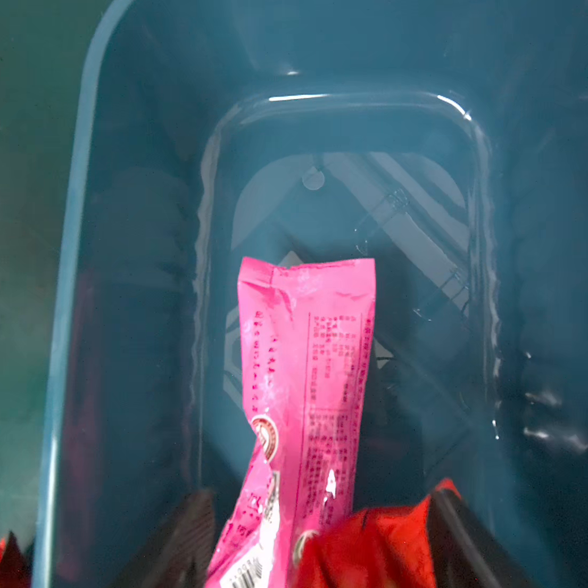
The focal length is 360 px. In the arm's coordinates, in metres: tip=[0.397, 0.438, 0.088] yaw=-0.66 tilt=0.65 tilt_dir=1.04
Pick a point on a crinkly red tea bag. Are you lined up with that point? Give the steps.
Crinkly red tea bag: at (369, 569)
Going straight down, the gripper lands at: (323, 495)
Offset right in the picture ≈ 0.014 m
Offset up in the picture ≈ -0.016 m
Picture right, in the arm's axes = (cos(yaw), sin(yaw)) = (cos(-0.66), sin(-0.66)) = (0.790, -0.613)
Picture up, in the arm's axes = (-sin(yaw), cos(yaw)) = (0.613, 0.790)
Move = offset right × picture right + offset up × picture up = 0.014 × (0.790, -0.613) + (-0.016) × (0.613, 0.790) = (0.001, -0.021) m
Goal = tip + move = (0.397, 0.438) + (0.001, -0.021) = (0.398, 0.417) m
Distance to move = √(0.001² + (-0.021)²) = 0.021 m
Lined up (within 0.02 m)? 0.021 ≥ 0.02, so no
